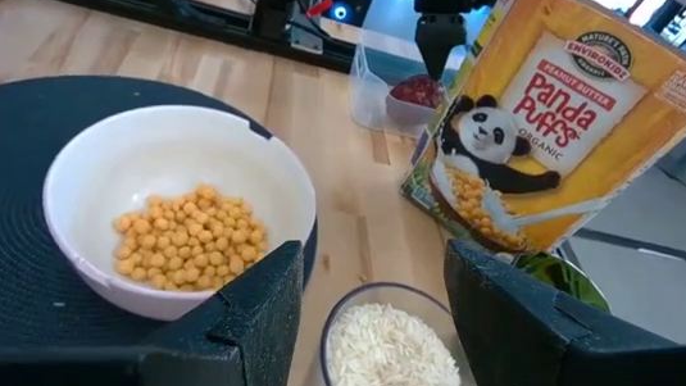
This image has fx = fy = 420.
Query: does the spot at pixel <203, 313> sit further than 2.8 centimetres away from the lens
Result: Yes
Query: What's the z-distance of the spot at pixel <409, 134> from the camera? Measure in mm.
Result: About 600 millimetres
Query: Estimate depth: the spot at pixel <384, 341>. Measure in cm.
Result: About 21.9 centimetres
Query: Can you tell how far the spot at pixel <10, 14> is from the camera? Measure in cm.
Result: About 52.2 centimetres
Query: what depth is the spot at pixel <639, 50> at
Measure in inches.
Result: About 12.3 inches
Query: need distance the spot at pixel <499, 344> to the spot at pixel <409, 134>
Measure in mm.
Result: About 538 millimetres
